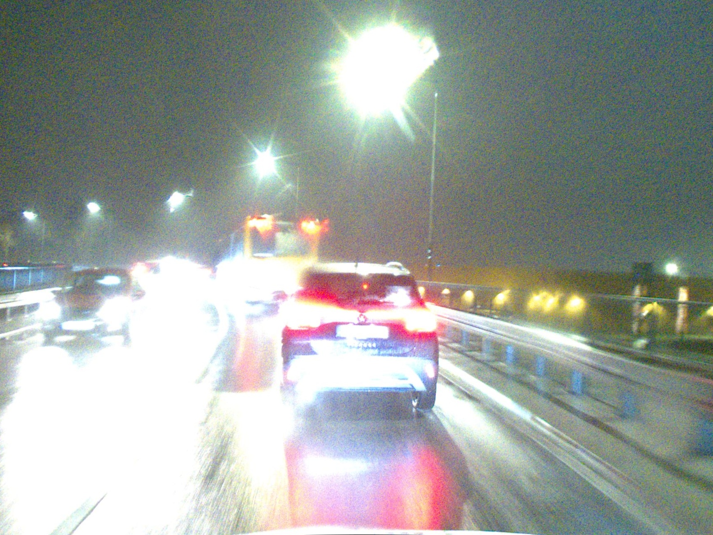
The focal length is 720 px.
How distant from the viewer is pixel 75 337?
1464 cm

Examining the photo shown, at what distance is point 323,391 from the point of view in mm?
6675

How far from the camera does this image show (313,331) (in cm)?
680

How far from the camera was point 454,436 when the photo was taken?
22.0ft

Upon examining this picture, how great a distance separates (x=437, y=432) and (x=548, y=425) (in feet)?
3.63

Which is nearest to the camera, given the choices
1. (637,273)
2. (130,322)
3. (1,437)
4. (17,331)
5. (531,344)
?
(1,437)

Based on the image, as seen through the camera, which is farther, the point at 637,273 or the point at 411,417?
the point at 637,273

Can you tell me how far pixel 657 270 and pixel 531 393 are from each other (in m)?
12.2

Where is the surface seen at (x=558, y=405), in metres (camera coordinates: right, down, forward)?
(2.16, 1.41, 7.72)

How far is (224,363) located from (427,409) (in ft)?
17.1

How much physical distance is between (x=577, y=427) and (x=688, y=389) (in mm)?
1418

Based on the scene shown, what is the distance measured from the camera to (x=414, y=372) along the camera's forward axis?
22.1 feet

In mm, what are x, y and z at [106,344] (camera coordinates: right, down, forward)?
(-5100, 1500, 14720)

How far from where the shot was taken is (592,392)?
8.29 m

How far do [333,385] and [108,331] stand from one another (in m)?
9.47

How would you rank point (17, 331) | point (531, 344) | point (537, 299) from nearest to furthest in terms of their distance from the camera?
1. point (531, 344)
2. point (17, 331)
3. point (537, 299)

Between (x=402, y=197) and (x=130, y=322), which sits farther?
(x=130, y=322)

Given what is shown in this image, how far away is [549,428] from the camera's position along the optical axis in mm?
6892

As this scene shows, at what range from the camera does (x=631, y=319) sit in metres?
12.8

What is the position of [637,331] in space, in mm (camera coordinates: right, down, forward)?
(4934, 1061, 12623)

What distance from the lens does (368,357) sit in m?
6.82

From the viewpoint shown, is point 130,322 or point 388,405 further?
point 130,322

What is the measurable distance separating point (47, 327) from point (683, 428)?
15.2 meters
